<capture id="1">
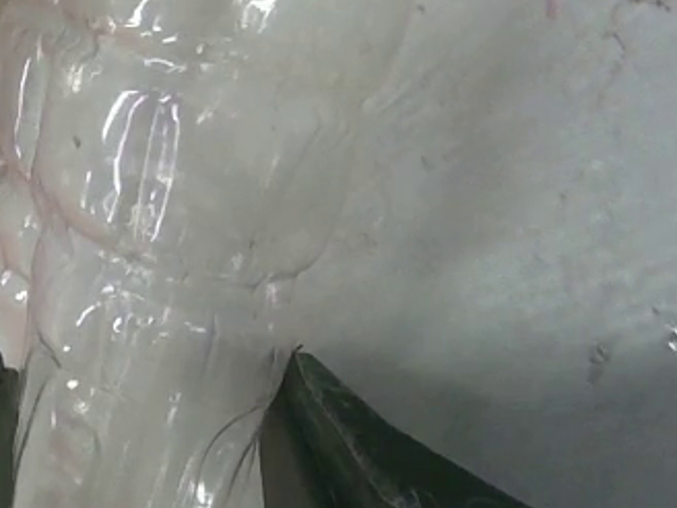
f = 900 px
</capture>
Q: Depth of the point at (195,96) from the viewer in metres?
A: 0.134 m
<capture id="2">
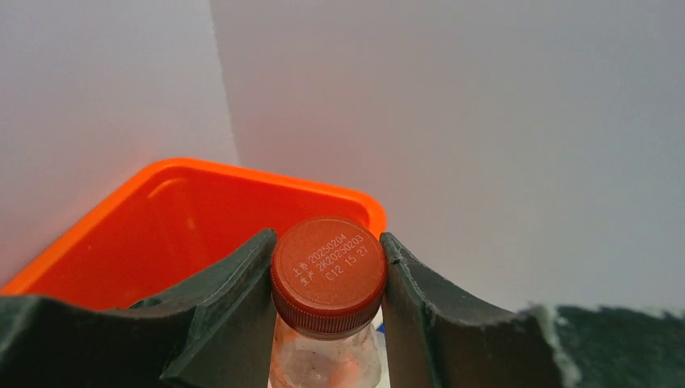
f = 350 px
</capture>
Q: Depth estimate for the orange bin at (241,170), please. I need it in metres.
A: 0.440 m
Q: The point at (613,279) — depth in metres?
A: 0.548 m
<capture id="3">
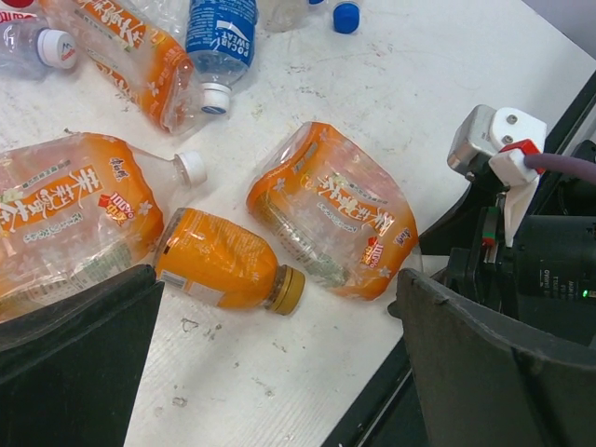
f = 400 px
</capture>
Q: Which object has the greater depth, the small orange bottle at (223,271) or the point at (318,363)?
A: the point at (318,363)
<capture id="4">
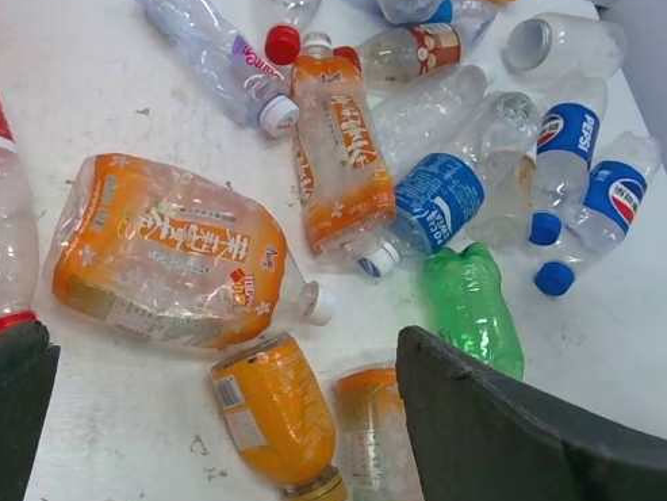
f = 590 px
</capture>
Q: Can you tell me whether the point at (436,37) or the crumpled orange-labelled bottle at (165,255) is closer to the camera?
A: the crumpled orange-labelled bottle at (165,255)
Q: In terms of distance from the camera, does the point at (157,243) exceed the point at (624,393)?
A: no
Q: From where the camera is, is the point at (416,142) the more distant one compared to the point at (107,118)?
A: yes
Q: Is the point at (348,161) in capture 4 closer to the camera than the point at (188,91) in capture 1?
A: no
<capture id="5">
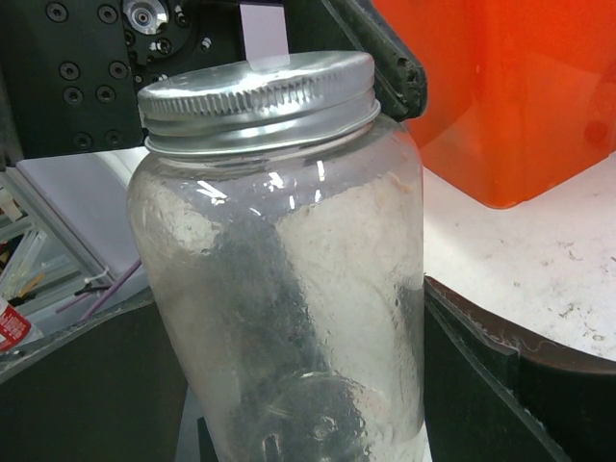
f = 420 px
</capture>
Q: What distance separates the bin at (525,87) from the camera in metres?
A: 0.473 m
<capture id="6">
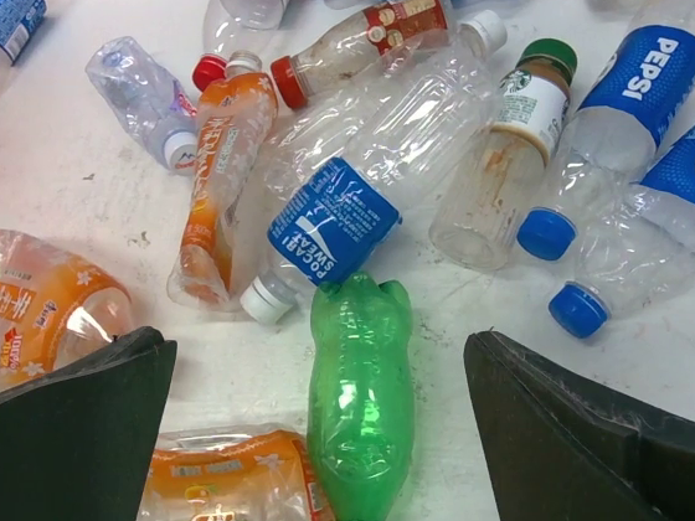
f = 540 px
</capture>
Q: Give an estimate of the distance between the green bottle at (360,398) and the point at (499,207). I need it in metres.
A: 0.142 m
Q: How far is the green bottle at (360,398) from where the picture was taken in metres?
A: 0.289 m
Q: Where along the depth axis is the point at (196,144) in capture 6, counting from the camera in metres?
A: 0.416 m
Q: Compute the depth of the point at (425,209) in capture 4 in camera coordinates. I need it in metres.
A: 0.491 m
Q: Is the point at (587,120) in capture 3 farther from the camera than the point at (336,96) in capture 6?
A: yes
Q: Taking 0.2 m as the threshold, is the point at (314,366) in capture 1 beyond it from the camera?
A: no
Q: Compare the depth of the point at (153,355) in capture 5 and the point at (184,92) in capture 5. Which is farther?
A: the point at (153,355) in capture 5
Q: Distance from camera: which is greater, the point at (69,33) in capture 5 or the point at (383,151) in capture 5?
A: the point at (69,33) in capture 5
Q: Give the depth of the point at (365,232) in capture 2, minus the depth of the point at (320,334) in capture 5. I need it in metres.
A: 0.032 m
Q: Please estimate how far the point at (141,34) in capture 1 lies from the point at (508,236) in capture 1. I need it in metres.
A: 0.062 m
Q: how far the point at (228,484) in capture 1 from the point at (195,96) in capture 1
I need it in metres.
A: 0.065 m
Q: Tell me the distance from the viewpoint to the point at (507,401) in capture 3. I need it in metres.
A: 0.073 m
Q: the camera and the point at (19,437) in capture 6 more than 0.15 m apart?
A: no
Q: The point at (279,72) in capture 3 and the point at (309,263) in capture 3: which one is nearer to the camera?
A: the point at (309,263) in capture 3
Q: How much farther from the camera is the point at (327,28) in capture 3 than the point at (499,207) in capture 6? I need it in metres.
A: 0.148 m
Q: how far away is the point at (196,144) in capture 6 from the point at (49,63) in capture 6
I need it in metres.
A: 0.272 m
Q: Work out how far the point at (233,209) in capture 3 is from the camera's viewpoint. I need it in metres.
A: 0.377 m
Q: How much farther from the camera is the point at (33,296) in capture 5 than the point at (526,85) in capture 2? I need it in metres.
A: 0.442 m
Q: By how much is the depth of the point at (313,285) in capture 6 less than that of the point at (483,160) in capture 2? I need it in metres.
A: 0.151 m
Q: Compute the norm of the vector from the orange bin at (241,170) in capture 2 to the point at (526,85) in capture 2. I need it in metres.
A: 0.361 m
